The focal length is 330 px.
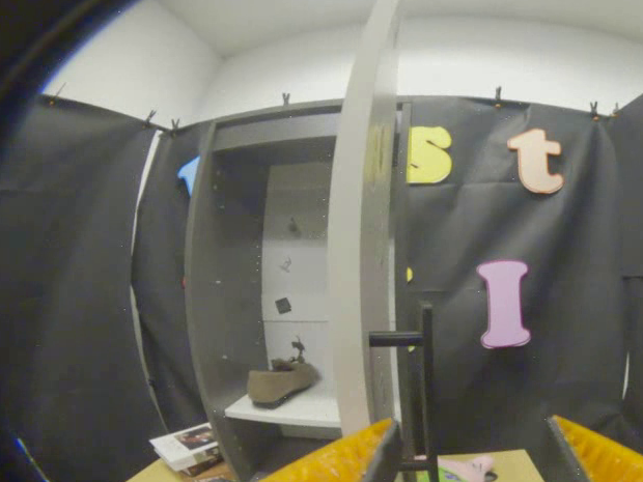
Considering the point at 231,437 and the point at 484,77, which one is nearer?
the point at 231,437

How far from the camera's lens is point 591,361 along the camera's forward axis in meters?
0.72

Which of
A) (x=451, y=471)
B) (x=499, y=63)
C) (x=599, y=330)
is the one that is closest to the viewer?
(x=451, y=471)

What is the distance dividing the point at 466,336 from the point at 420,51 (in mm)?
1358

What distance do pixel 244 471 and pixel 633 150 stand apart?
5.084ft

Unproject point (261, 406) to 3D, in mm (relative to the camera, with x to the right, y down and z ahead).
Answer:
(-155, 362, 600)

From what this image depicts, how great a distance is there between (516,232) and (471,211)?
6.53 inches

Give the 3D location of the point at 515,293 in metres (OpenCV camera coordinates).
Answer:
(0.581, 0.178, 0.871)

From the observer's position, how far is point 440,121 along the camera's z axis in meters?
1.09

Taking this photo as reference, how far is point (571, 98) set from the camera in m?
0.94

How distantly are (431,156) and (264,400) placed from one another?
3.146ft

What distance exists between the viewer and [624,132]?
0.75 meters

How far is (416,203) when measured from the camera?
3.416 ft

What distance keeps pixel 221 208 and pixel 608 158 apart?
121.9cm

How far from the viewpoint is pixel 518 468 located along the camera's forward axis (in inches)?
23.96

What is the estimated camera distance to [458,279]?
3.102 ft

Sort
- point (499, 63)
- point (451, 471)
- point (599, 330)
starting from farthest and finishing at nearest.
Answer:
1. point (499, 63)
2. point (599, 330)
3. point (451, 471)

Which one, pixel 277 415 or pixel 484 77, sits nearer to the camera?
pixel 277 415

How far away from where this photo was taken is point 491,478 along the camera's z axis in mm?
580

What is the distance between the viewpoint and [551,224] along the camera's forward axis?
0.86 m

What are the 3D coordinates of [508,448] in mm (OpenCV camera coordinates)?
(550, 794, 768)

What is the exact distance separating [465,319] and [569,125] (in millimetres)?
913

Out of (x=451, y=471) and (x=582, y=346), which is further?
(x=582, y=346)
